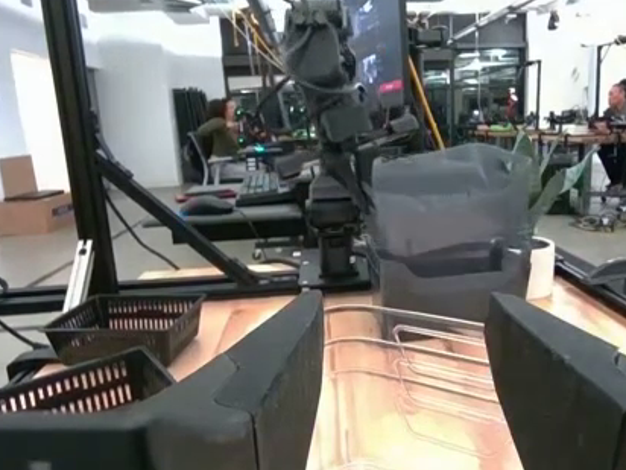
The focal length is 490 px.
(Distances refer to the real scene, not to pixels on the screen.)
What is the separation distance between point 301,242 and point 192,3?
450.8 cm

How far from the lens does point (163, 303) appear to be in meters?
0.721

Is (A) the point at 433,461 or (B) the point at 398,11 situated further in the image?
(B) the point at 398,11

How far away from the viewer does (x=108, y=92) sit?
5045 millimetres

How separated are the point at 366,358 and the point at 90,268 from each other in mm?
460

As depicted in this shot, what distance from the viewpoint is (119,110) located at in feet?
16.611

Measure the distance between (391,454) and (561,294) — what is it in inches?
17.82

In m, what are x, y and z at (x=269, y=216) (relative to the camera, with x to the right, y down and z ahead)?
(-0.095, -0.043, 1.150)

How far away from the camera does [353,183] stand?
0.605 m

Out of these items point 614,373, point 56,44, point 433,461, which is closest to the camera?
point 614,373

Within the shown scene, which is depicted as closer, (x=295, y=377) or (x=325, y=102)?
(x=295, y=377)

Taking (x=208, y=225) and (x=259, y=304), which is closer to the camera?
(x=259, y=304)

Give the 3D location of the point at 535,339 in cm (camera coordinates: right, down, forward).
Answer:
(3.6, 1.7, 7.7)

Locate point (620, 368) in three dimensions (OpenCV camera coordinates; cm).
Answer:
(4.3, 1.9, 6.5)

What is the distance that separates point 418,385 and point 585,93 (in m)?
5.753

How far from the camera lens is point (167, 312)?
2.359 feet

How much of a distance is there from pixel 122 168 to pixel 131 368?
0.379 m

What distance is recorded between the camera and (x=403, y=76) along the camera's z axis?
1.108 m

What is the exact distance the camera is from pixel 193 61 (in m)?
4.990

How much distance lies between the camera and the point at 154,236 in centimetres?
97.7

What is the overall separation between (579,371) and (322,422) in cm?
41.6

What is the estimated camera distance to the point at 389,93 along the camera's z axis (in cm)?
120.3

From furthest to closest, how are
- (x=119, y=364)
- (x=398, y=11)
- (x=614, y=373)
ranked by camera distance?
1. (x=398, y=11)
2. (x=119, y=364)
3. (x=614, y=373)
